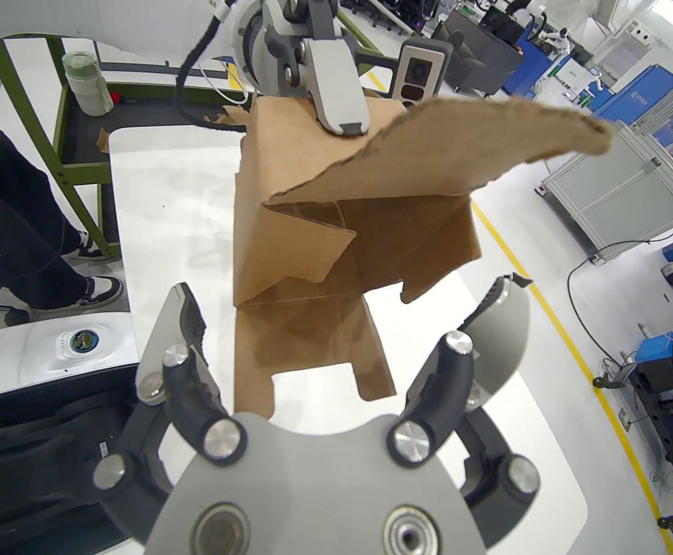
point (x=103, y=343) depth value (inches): 19
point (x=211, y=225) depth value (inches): 17
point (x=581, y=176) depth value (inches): 91
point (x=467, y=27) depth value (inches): 113
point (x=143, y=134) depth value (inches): 19
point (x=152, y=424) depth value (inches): 3
